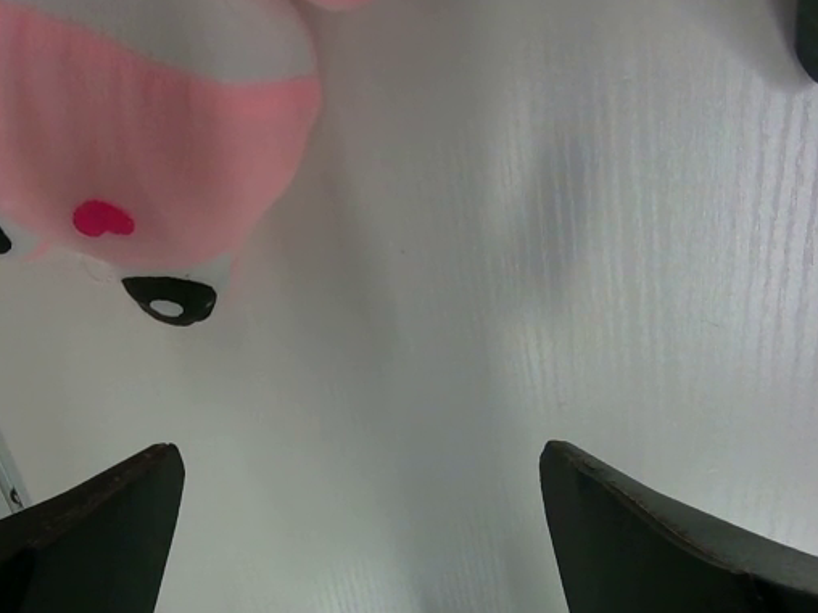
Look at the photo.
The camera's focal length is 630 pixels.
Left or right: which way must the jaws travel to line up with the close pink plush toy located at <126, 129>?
Left.

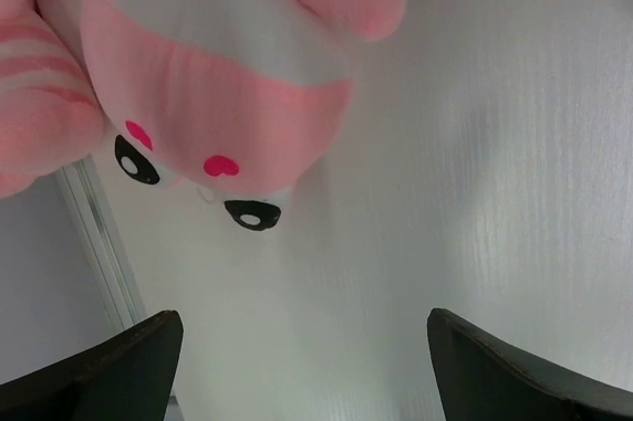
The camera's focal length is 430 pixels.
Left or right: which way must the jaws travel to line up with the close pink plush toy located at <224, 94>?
Left.

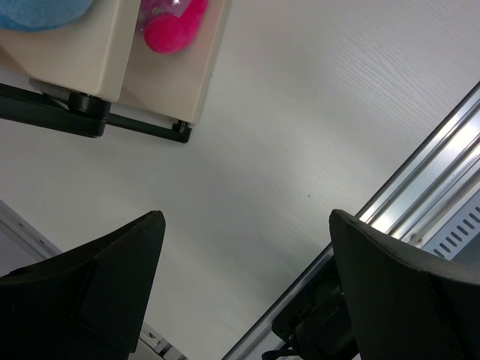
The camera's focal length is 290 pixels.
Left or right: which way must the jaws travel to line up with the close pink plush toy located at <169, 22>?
Left.

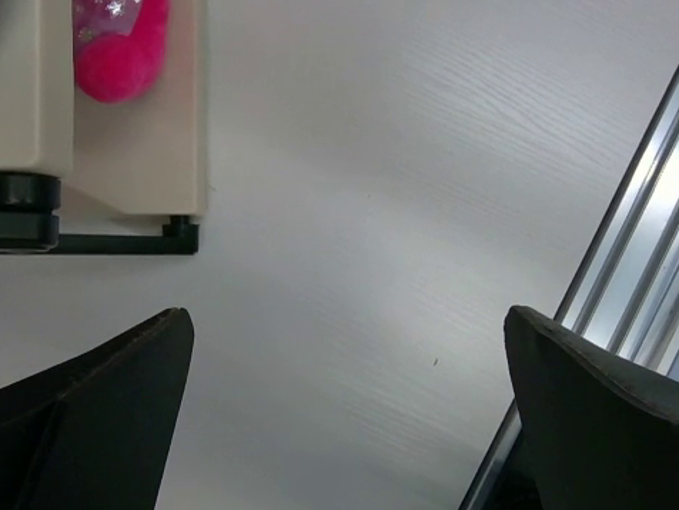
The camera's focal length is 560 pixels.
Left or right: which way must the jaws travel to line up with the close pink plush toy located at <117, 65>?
Left.

